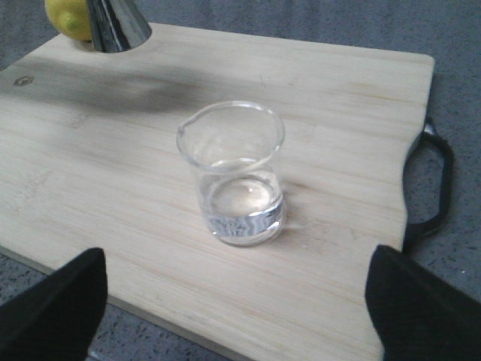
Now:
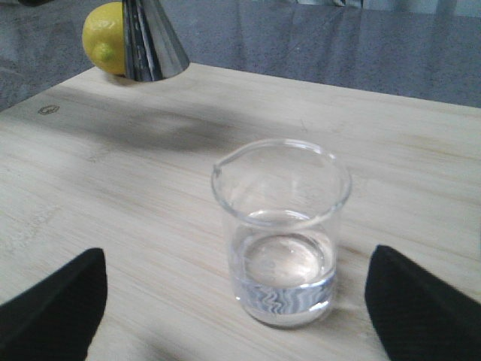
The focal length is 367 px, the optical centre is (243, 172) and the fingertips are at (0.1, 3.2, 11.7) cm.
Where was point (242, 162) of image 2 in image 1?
[201, 123]
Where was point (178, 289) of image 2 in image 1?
[161, 226]
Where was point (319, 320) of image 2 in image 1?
[271, 238]
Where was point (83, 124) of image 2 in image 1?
[59, 93]
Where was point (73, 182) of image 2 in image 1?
[59, 147]
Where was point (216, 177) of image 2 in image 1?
[181, 137]
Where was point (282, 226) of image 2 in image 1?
[236, 170]
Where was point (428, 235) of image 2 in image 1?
[361, 169]
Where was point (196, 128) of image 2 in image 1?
[165, 90]
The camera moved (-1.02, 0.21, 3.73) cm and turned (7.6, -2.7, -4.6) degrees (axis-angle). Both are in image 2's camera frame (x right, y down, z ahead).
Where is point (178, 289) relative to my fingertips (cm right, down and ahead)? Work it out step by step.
Match in image 1: (161, 226)
Lens distortion: small, but the shift is too small to rely on once the turn is undone
Estimated depth ≈ 16.7 cm
Right of the camera = (x − centre x) × depth / focal length = (178 − 243) × 16.7 / 367 = -3.0 cm
Down from the camera = (y − centre y) × depth / focal length = (289 − 172) × 16.7 / 367 = 5.3 cm
Offset = (right, down, depth) − fingertips = (-3.0, 5.3, 16.7) − (0.1, 3.2, 11.7) = (-3.1, 2.1, 5.0) cm
Between the fingers? no
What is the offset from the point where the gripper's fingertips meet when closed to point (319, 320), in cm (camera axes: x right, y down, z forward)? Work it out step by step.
Match in image 1: (271, 238)
Lens distortion: small
Without the rotation = (271, 238) rotated by (-7.6, 2.7, 4.6) degrees = (282, 293)
Shift in x = 282 − 319 = -37 px
Pixels from centre = 282 − 243 = 39 px
Depth = (focal length × move right − pixels from centre × move ahead) / shift = (367 × (-1.02) − 39 × 3.73) / (-37) = (-374.34 − 145.47) / (-37) = -519.81 / (-37) = 14.0 cm
Right of the camera = (x − centre x) × depth / focal length = (319 − 243) × 14.0 / 367 = 2.9 cm
Down from the camera = (y − centre y) × depth / focal length = (320 − 172) × 14.0 / 367 = 5.6 cm
Offset = (right, down, depth) − fingertips = (2.9, 5.6, 14.0) − (0.1, 3.2, 11.7) = (2.8, 2.4, 2.3) cm
Between the fingers? no
